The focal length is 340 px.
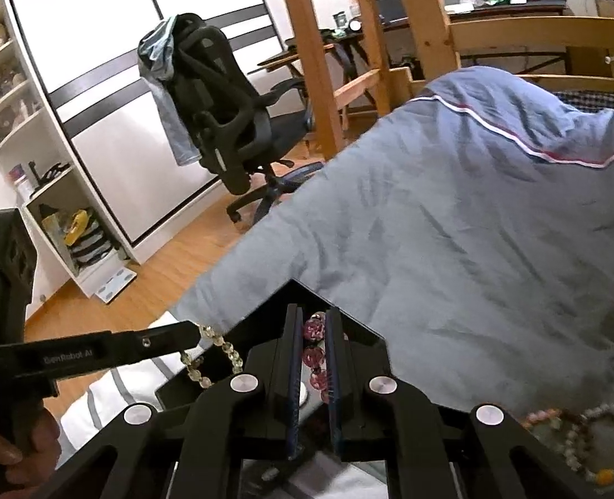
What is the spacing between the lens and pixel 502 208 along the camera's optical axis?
365 mm

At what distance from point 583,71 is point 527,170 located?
137.4 centimetres

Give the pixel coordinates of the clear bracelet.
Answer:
(218,355)

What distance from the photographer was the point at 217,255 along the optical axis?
1.671 meters

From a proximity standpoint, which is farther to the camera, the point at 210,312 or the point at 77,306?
the point at 77,306

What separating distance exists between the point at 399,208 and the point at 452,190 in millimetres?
72

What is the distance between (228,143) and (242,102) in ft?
0.603

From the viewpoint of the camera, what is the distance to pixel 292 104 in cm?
254.6

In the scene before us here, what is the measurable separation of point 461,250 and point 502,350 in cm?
12.5

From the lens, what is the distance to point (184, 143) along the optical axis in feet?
4.398

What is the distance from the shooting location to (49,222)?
1.670 metres

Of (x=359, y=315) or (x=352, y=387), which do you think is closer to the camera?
(x=352, y=387)

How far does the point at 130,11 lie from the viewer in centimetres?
153.5

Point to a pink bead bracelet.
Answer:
(315, 352)

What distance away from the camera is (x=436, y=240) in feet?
1.218

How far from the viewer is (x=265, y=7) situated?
2220 millimetres

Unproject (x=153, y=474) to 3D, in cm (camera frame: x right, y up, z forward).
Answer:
(-3.4, -4.9, 5.8)

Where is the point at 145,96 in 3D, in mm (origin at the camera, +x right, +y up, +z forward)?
(-988, 918, 1777)

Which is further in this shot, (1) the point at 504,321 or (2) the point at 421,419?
(1) the point at 504,321
